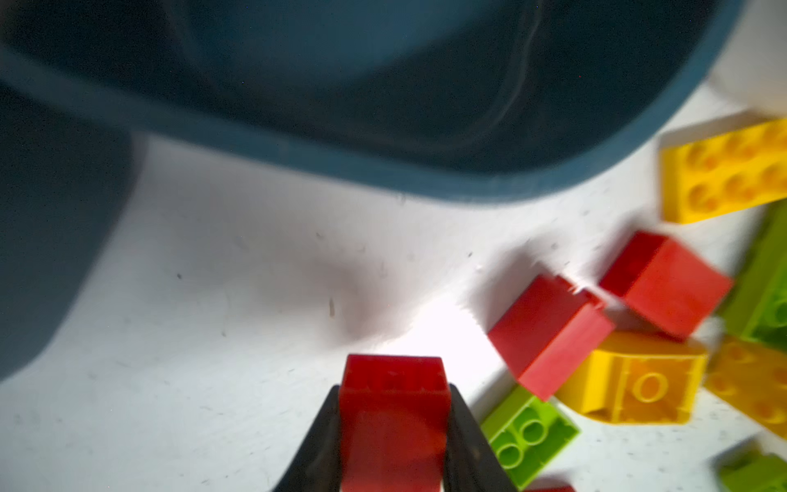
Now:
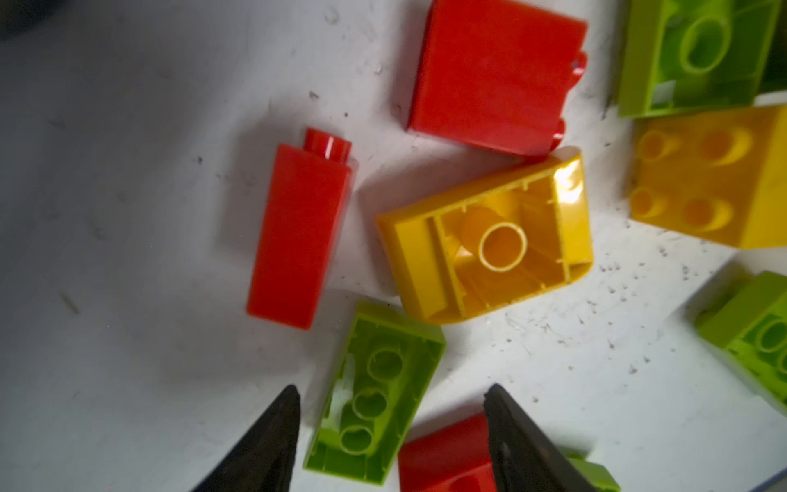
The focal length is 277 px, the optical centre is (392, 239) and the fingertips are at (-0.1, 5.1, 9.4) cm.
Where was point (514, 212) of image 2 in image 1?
[665, 371]
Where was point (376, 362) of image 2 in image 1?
[526, 427]
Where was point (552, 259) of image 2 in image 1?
[672, 405]
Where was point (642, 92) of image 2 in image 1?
[744, 324]
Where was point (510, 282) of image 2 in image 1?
[643, 409]
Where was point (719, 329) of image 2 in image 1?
[736, 483]
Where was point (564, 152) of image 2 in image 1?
[691, 340]
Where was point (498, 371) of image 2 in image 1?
[583, 461]
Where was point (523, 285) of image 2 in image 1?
[650, 415]
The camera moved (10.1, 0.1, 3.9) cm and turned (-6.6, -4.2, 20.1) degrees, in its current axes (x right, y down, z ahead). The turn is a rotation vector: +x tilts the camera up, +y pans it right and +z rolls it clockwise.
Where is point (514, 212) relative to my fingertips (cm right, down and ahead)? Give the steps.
In image 1: (665, 371)
Lens distortion: small
Without the rotation = (665, 371) rotated by (6.6, 4.2, -20.1) degrees = (725, 235)
Parallax in x = 725 − 514 = 211 px
Pixels from centre = 725 − 392 = 333 px
Depth = (focal length × move right − pixels from centre × move ahead) / parallax = (277 × 10.1 − 333 × 3.9) / 211 = (2797.7 − 1298.7) / 211 = 1499 / 211 = 7.1 cm
Right of the camera = (x − centre x) × depth / focal length = (514 − 392) × 7.1 / 277 = 3.1 cm
Down from the camera = (y − centre y) × depth / focal length = (212 − 239) × 7.1 / 277 = -0.7 cm
From the fingertips = (right, down, depth) − fingertips = (3.1, -0.7, 7.1) − (-0.1, 5.1, 9.4) = (3.2, -5.8, -2.3) cm
Would closing now pinch that exact spot? no
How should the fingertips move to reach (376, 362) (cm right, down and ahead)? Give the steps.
In image 1: (526, 427)
Lens distortion: small
Without the rotation = (526, 427) rotated by (6.6, 4.2, -20.1) degrees = (594, 333)
Parallax in x = 594 − 376 = 218 px
Pixels from centre = 594 − 392 = 202 px
Depth = (focal length × move right − pixels from centre × move ahead) / parallax = (277 × 10.1 − 202 × 3.9) / 218 = (2797.7 − 787.8) / 218 = 2009.9 / 218 = 9.2 cm
Right of the camera ≈ -0.5 cm
Down from the camera ≈ 3.8 cm
From the fingertips = (right, down, depth) − fingertips = (-0.5, 3.8, 9.2) − (-0.1, 5.1, 9.4) = (-0.4, -1.3, -0.2) cm
Would closing now pinch that exact spot? maybe
